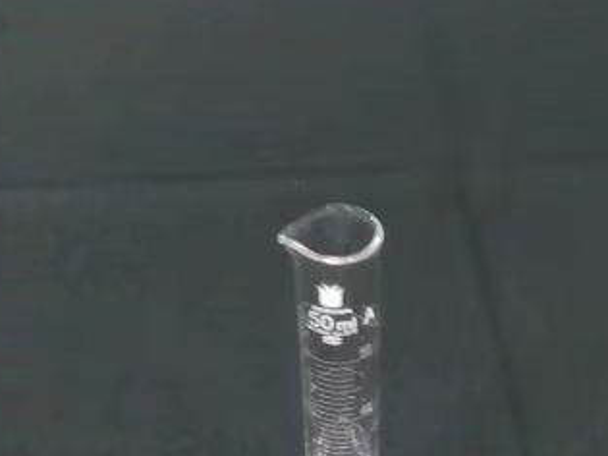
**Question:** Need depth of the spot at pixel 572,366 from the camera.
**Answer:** About 22.7 in

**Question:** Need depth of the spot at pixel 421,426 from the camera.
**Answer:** About 21.6 in

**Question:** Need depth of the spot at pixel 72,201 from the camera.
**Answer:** About 27.1 in

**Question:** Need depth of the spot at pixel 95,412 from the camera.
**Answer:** About 22.3 in

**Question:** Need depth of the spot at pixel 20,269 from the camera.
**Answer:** About 25.4 in

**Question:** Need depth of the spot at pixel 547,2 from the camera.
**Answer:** About 33.6 in

